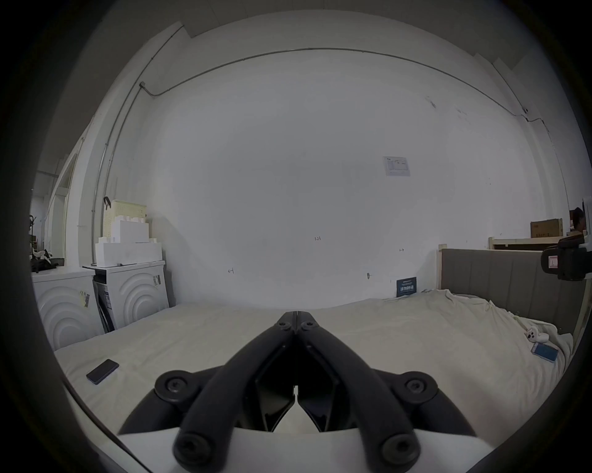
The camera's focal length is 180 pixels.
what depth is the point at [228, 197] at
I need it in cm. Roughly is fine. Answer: Around 124 cm
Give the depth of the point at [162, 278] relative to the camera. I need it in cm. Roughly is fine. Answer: Around 111 cm
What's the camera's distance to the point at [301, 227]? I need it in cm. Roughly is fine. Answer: Around 118 cm
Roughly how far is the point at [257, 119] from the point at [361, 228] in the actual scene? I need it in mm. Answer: Around 1219 mm
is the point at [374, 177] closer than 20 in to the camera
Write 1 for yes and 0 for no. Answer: 0
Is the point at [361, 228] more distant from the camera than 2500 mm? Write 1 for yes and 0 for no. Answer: 0
